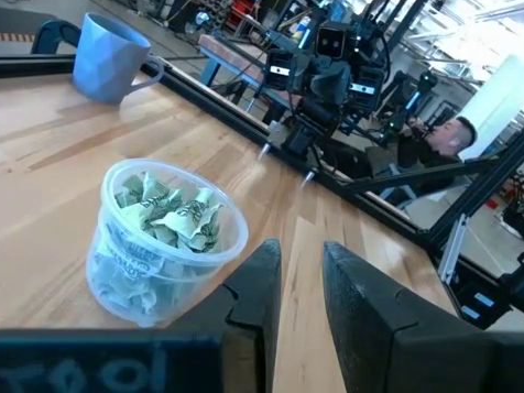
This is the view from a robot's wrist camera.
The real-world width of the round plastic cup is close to 8.0 centimeters.
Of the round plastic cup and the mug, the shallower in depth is the round plastic cup.
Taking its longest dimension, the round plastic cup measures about 11.9 centimeters.
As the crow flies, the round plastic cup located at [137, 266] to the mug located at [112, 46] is 37.8 centimeters.
